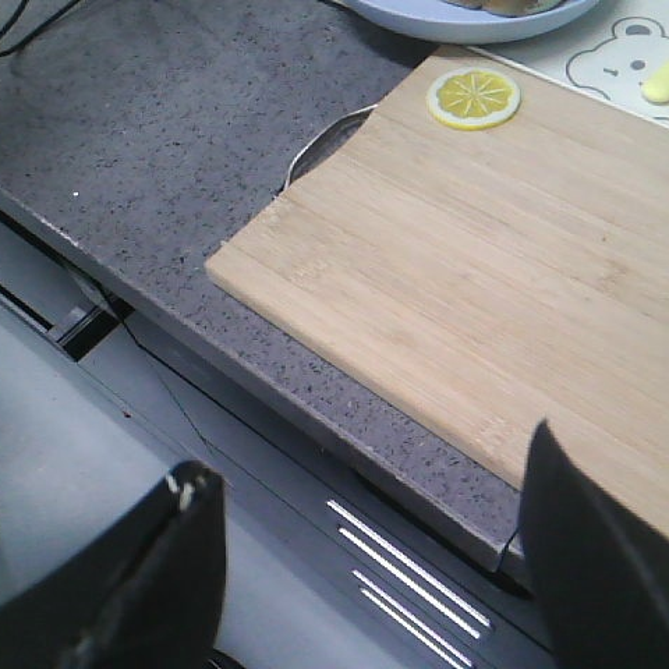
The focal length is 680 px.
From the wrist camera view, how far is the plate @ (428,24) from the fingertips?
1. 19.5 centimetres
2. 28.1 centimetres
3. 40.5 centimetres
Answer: 3.
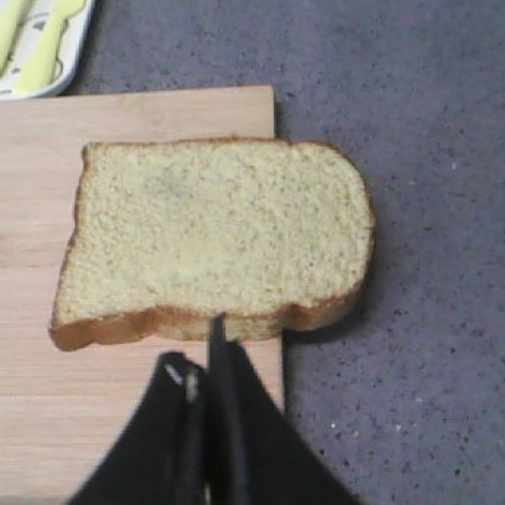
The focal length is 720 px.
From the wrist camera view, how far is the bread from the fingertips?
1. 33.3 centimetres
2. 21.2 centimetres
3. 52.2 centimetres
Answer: 2.
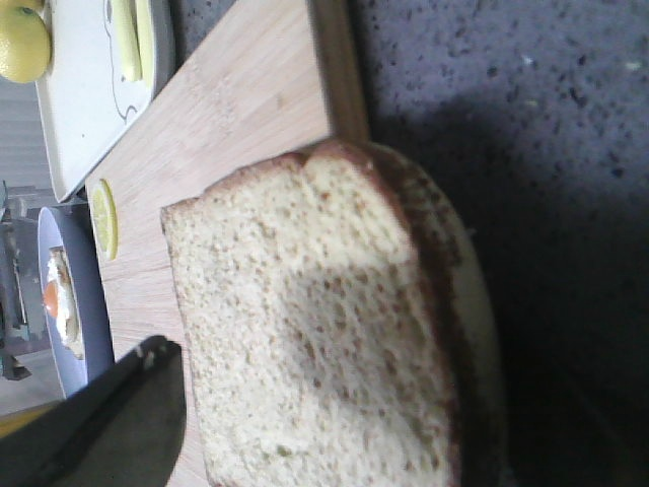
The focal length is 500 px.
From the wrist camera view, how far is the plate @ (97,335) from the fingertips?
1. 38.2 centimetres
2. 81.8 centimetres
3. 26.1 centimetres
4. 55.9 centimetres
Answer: 1.
